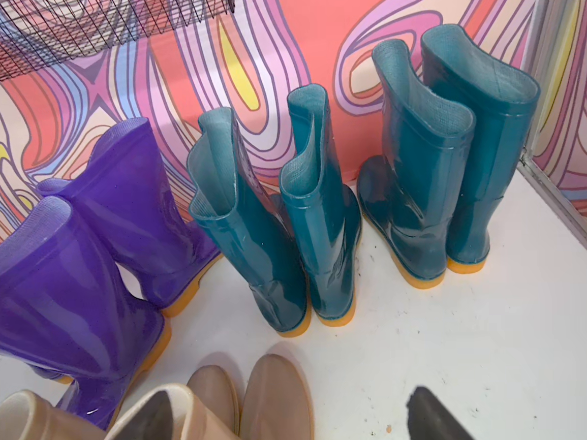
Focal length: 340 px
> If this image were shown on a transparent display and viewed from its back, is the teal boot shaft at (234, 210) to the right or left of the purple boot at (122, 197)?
left
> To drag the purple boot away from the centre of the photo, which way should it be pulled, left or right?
left
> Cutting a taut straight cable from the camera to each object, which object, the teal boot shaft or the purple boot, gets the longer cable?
the purple boot
